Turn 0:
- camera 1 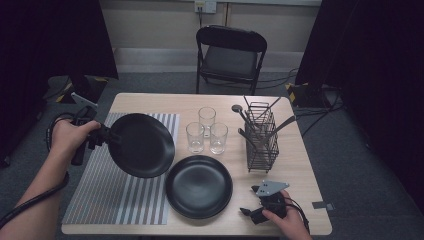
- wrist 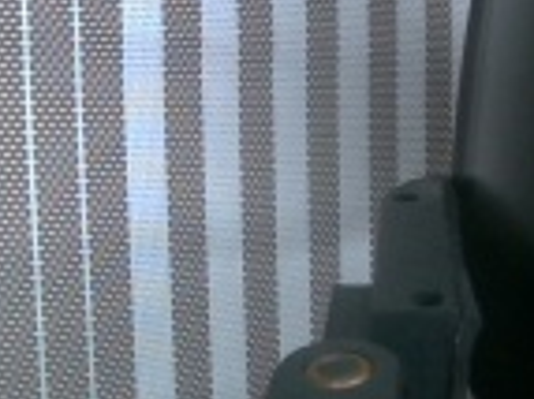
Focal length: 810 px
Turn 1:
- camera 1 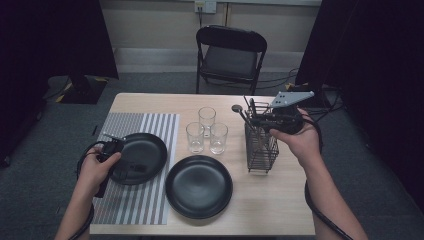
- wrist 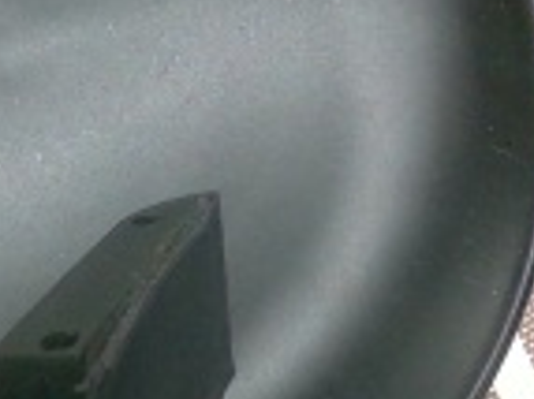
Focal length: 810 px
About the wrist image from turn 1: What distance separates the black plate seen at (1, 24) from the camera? It's roughly 15.8 centimetres from the lens.
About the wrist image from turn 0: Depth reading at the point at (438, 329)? The camera is 7.8 centimetres from the point at (438, 329).
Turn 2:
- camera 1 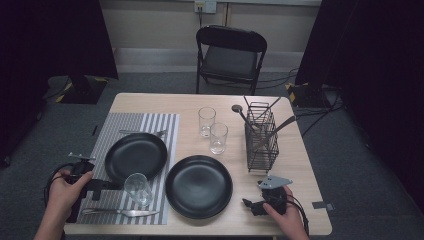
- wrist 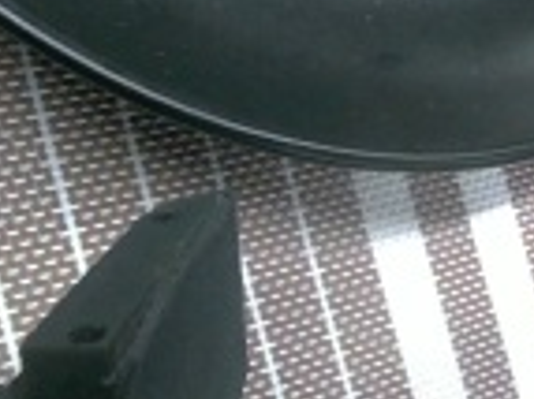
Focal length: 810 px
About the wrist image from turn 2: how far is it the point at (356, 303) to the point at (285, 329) I get 1.5 centimetres.
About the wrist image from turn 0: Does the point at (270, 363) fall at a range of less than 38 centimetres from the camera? yes
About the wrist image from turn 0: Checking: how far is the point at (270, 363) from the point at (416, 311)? Looks like 19.1 centimetres.
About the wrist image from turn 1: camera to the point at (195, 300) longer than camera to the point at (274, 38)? no
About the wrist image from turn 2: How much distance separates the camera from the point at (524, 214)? 16.5 centimetres or so.
